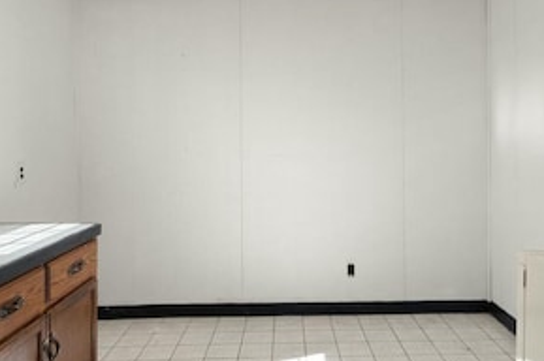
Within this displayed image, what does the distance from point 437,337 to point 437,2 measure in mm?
2494

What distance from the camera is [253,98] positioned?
4162 millimetres

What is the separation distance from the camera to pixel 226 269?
4281mm

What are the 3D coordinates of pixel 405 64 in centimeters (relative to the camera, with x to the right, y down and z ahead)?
(105, -91, 411)

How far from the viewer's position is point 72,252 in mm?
2478

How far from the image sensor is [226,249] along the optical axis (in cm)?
427

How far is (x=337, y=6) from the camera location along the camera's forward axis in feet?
13.4

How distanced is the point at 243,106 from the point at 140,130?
824 millimetres

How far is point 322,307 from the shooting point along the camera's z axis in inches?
168

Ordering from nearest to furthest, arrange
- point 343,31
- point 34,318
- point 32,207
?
point 34,318 < point 32,207 < point 343,31

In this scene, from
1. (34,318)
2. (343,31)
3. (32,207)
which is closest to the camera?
(34,318)

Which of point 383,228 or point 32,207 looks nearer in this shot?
point 32,207

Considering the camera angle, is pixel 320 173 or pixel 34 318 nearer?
pixel 34 318

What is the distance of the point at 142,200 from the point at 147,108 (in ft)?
2.35

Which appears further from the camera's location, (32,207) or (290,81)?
(290,81)

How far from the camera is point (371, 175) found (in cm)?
420

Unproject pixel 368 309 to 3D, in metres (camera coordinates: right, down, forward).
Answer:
(0.76, 0.99, 4.27)

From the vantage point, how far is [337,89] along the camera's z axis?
4.14 m

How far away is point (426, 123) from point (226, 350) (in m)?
2.22

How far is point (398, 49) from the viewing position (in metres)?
4.10

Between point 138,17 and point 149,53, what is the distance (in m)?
0.29

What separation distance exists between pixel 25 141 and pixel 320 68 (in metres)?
2.13

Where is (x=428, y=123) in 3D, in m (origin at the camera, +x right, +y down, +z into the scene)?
(1.23, -0.46, 4.15)
